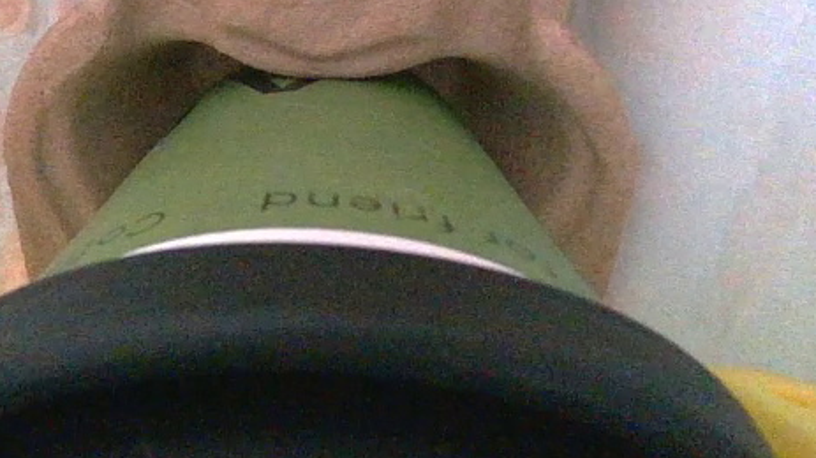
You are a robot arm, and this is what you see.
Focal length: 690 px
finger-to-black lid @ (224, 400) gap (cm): 4
